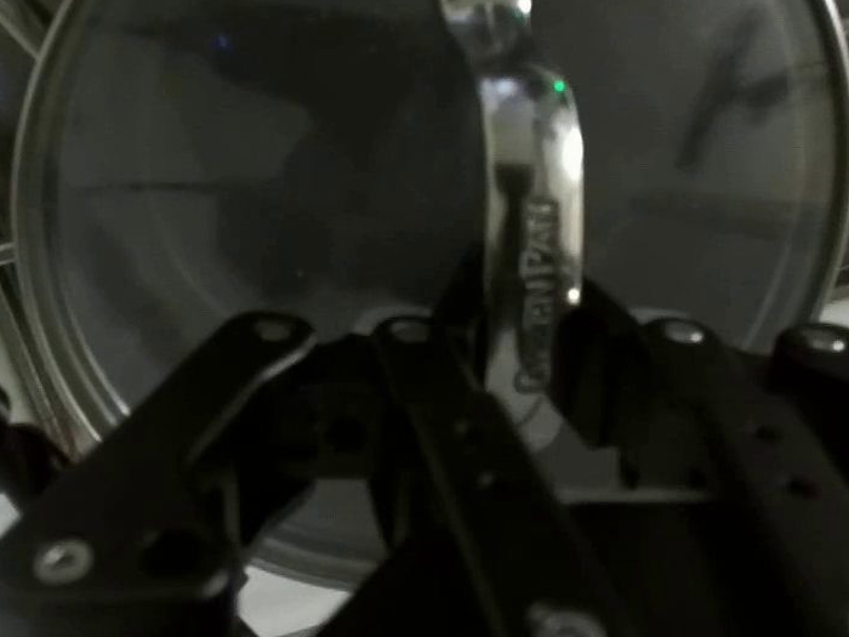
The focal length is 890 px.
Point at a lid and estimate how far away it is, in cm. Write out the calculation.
Pixel: (248, 177)
Edge pixels: (23, 127), (836, 25)
Size in the image = √((836 − 23)² + (127 − 25)²) = 819 px
Physical size ≈ 16.5 cm
Depth = focal length × physical size ÷ size in the image = 890 × 16.5 ÷ 819 = 17.9 cm
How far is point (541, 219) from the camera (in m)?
0.14
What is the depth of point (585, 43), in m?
0.18
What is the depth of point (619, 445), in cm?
13.8
